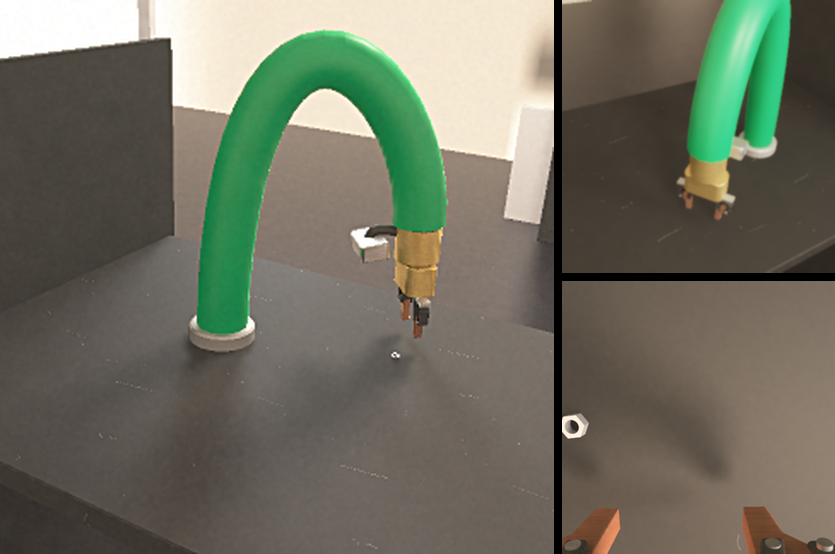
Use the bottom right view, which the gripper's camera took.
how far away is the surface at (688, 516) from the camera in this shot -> 5.4 inches
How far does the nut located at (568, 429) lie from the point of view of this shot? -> 5.0 inches
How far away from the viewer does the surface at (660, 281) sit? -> 4.6 inches
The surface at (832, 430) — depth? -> 4.9 inches
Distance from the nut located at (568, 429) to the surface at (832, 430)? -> 4.5 inches
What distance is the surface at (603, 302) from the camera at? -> 4.7 inches
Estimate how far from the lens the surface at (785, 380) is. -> 4.8 inches
